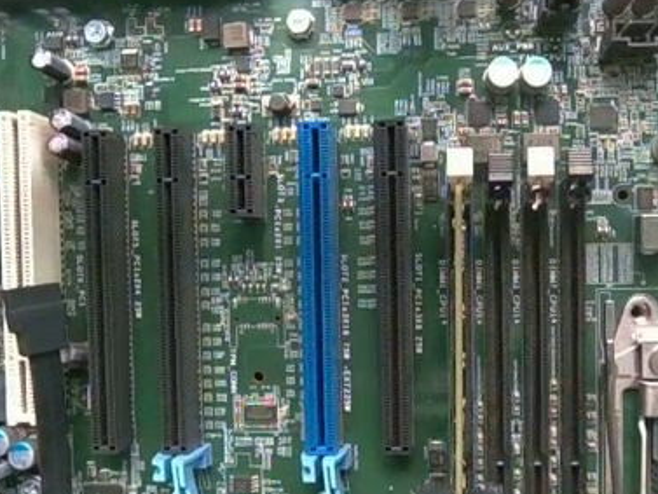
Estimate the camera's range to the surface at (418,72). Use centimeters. Around 19.2 centimeters.
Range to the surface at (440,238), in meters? Estimated at 0.189 meters.
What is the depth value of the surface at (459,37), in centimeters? Somewhere near 19.1 centimeters.
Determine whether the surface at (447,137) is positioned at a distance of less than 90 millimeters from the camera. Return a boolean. false
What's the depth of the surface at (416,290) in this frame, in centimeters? Roughly 19.0 centimeters from the viewpoint.
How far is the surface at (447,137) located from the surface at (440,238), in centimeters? About 2.8 centimeters, straight-line.
